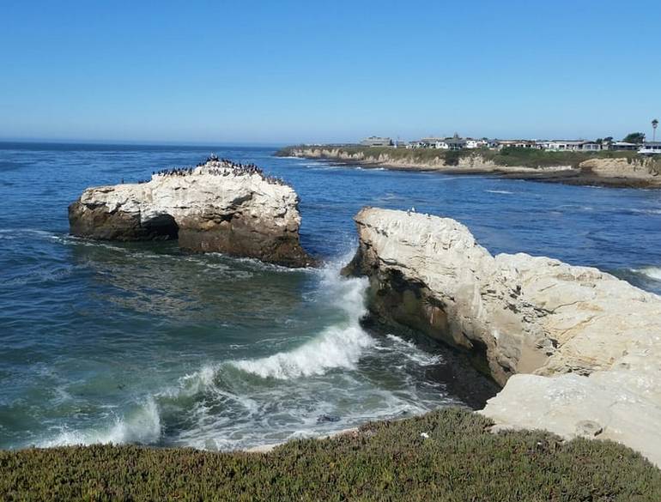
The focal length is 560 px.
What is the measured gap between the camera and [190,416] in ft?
51.8

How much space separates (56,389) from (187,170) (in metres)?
25.2

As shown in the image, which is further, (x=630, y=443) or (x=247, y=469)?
(x=630, y=443)

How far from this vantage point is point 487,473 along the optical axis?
893cm

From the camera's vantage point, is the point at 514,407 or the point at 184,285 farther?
the point at 184,285

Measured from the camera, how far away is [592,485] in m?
8.70

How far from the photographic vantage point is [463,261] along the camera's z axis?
2033 cm

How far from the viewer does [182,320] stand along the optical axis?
2359 centimetres

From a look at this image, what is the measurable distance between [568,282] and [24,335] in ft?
62.3

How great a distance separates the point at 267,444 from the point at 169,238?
29370 mm

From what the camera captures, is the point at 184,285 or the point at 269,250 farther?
the point at 269,250

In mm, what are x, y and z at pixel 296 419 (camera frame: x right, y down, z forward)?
(-944, 4684, 15641)

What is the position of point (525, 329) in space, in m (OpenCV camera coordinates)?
(5.80, 2.35, 16.69)

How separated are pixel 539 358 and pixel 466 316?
380 centimetres

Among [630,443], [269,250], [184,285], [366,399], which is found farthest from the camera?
[269,250]

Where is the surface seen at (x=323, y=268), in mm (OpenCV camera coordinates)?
(-438, 1030, 33719)

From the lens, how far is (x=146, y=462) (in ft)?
29.9

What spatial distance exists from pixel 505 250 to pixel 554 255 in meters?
3.29

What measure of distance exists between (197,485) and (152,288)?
21.4m

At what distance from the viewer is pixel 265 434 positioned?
1468 centimetres

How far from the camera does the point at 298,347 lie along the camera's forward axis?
68.1 ft

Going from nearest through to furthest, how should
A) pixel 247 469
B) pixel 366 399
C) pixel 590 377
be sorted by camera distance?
pixel 247 469, pixel 590 377, pixel 366 399

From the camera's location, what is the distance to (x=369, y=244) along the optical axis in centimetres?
2658
